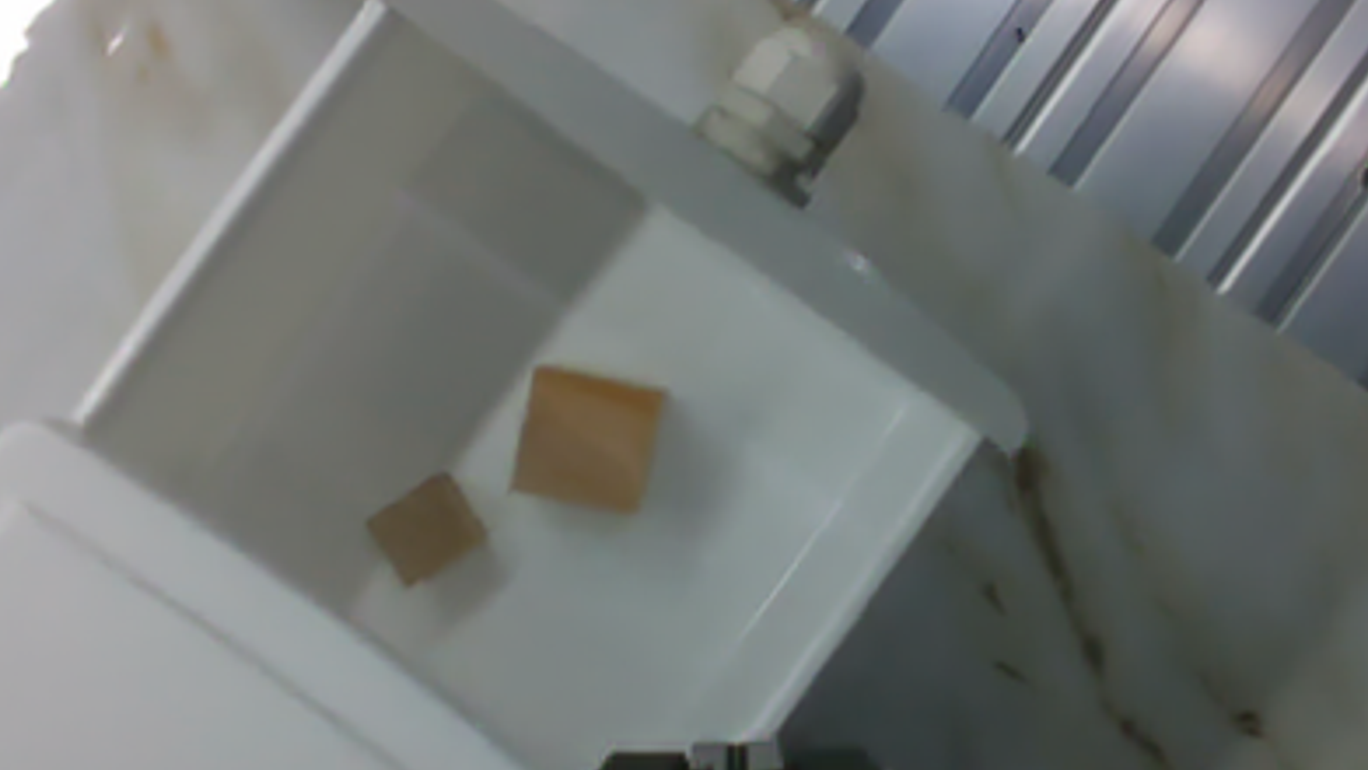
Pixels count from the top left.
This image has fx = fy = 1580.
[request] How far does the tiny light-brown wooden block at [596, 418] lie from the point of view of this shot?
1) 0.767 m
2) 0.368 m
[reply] 2)
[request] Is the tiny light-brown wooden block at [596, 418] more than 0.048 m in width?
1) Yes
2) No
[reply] 2)
